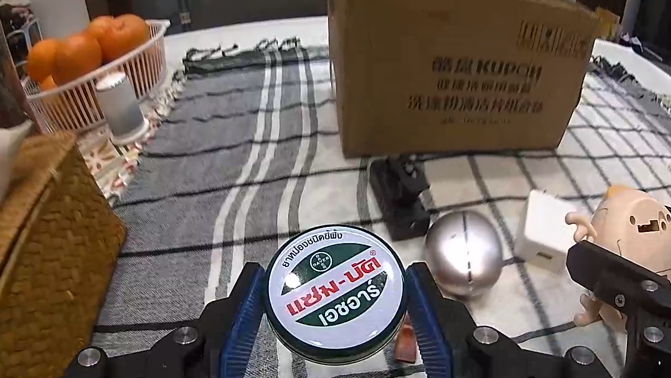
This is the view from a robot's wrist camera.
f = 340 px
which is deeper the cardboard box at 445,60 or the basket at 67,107 Probably the basket.
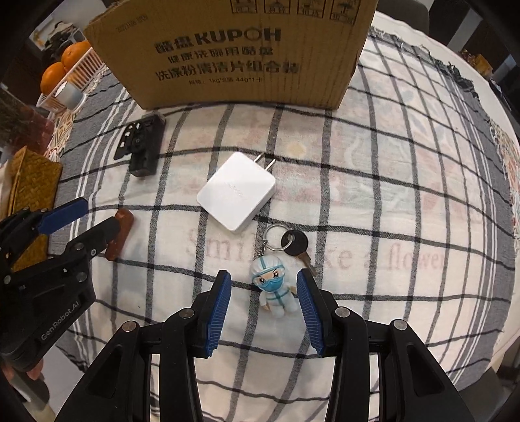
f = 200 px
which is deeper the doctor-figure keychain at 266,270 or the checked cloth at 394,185 Probably the checked cloth.
